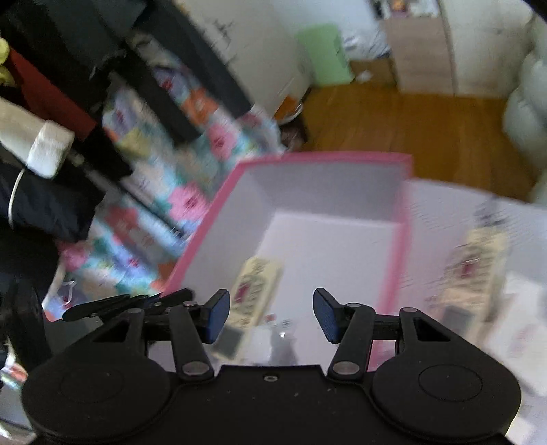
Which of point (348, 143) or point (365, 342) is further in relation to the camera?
point (348, 143)

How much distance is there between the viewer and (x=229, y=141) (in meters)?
1.040

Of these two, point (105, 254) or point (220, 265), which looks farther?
point (105, 254)

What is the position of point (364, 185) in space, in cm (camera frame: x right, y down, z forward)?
(10.1, -5.6, 25.5)

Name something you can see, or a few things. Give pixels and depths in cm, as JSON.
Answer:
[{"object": "box", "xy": [205, 223], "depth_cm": 28.6}, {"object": "remote", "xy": [255, 284], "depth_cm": 31.3}]

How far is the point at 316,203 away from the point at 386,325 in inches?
10.03

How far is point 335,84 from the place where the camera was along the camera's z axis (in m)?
1.977

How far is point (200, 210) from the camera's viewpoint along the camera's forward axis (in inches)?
35.81

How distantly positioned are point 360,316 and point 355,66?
7.144 ft

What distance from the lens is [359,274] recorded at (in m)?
0.276

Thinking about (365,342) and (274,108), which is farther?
(274,108)

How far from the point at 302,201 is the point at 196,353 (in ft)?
0.954

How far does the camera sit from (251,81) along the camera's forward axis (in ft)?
4.974

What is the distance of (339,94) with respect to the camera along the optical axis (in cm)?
184.2

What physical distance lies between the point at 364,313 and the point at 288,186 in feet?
0.818

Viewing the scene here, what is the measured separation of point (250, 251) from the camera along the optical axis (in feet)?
1.164

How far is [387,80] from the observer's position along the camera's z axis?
1.555m

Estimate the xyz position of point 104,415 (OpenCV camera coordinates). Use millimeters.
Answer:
(-34, 36, 35)
